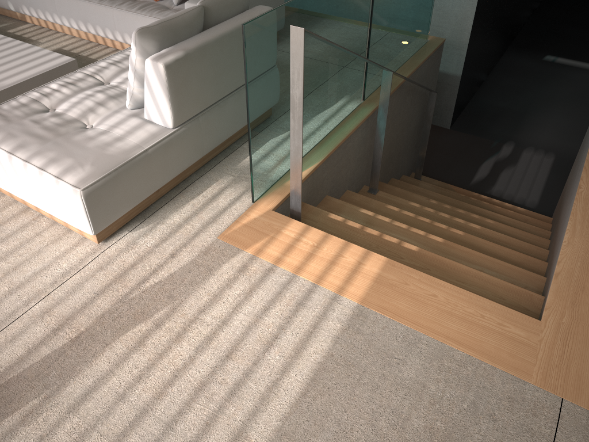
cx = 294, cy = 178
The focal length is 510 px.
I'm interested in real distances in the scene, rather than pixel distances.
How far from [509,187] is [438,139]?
108cm

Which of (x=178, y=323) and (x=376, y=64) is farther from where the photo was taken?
(x=376, y=64)

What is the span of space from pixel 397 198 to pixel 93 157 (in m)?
2.27

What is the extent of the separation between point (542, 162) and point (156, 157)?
4.70 meters

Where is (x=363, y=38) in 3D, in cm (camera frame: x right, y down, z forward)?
(45, -91, 331)

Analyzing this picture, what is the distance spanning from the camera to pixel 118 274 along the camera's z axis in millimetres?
2322

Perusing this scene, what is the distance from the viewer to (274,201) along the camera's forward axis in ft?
9.05

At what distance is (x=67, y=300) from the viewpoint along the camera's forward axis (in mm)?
2203

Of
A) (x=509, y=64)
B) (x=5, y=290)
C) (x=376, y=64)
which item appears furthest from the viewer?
(x=509, y=64)

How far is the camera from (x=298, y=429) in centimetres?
176

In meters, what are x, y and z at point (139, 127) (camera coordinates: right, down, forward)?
(-0.80, -0.26, 2.61)

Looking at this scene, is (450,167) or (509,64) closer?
(450,167)

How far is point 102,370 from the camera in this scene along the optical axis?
1933 millimetres

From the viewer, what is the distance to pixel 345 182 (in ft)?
11.8

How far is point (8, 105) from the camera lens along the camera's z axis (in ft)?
9.07

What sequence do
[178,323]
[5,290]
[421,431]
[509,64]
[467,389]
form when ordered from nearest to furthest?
[421,431], [467,389], [178,323], [5,290], [509,64]

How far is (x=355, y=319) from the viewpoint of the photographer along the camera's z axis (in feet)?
6.98

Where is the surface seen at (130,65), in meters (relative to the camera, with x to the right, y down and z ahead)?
(-0.83, -0.57, 2.58)

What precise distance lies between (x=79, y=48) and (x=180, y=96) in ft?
7.85

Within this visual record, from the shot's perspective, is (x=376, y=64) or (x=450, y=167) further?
(x=450, y=167)

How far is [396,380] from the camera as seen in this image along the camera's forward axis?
6.25 ft

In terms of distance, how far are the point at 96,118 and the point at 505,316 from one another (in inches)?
87.3

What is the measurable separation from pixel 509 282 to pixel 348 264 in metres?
0.99
